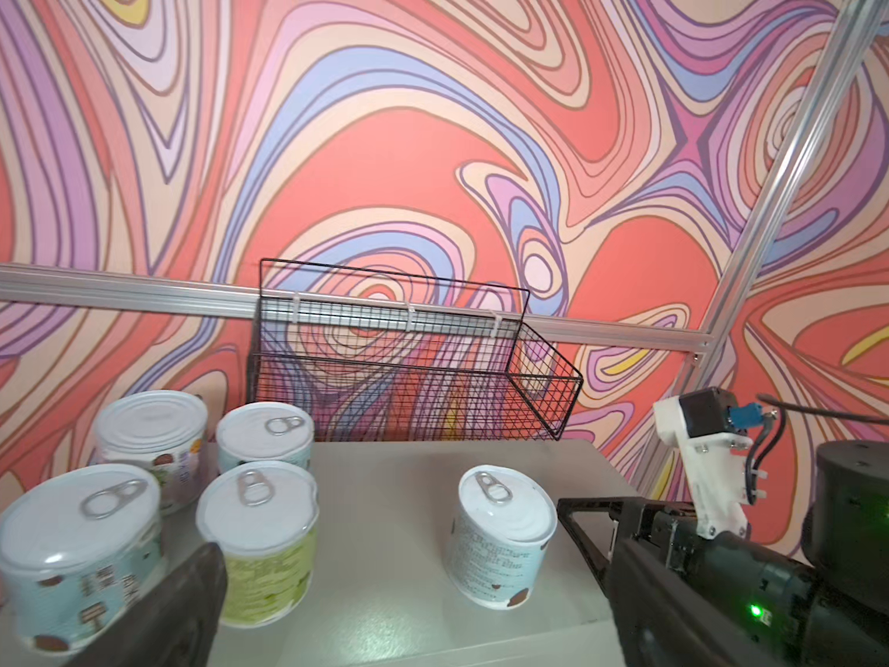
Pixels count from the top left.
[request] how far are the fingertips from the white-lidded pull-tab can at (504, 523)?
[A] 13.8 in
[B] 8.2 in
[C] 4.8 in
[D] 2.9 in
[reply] B
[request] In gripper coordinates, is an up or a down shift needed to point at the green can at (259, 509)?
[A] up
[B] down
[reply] B
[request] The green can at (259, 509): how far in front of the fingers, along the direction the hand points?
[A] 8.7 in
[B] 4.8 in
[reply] B
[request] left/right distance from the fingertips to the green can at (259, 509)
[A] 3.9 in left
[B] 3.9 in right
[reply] A
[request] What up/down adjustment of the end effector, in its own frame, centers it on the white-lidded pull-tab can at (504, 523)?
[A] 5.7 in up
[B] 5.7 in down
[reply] B
